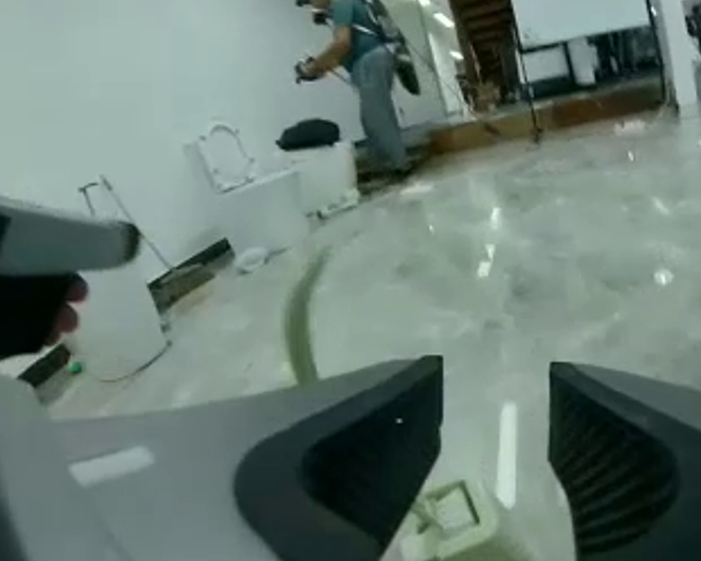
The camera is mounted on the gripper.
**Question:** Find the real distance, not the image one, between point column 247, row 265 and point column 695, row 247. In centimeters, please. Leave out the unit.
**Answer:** 177.6

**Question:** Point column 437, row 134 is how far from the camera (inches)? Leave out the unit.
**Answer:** 121.2

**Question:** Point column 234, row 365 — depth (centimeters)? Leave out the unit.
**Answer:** 100.3

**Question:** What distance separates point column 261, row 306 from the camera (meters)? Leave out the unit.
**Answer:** 1.315

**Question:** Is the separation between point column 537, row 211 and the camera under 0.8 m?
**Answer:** no

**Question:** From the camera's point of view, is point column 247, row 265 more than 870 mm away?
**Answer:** yes

